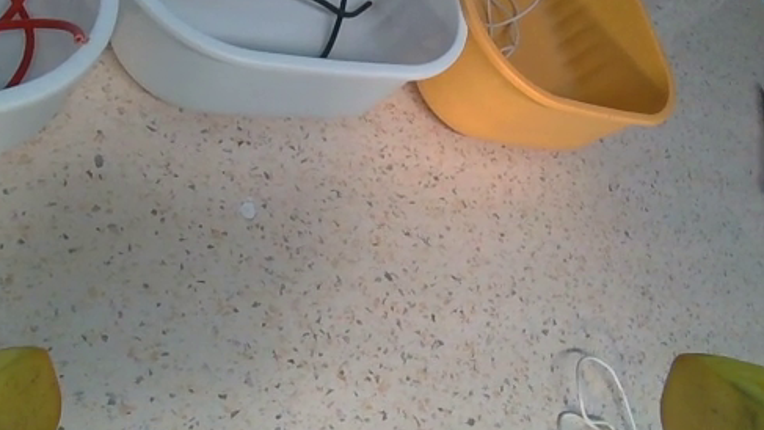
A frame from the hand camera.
Identify whether the orange bin at (585, 76) is left or right of the gripper in the image.
right
So how far away from us is the orange bin at (585, 76) in this picture (cm)?
40.8 cm
